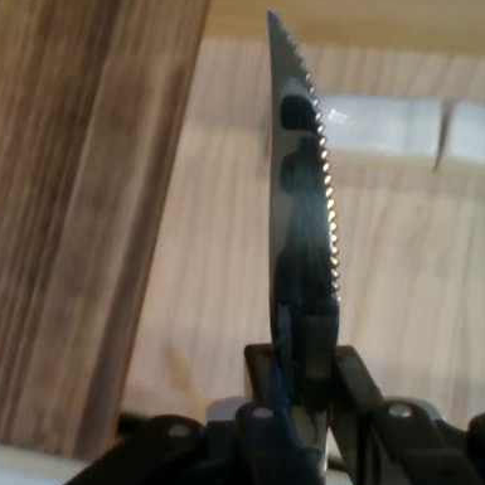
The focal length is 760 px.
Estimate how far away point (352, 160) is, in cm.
51.3
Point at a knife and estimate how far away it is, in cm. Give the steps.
Pixel: (304, 253)
Opposite edges: (269, 238), (336, 238)
Size in the image = 336 - 269 = 67 px
Real size ≈ 1.5 cm
Depth = focal length * real size / size in the image = 760 * 1.5 / 67 = 17.0 cm
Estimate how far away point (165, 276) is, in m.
0.523
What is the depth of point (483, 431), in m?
0.134
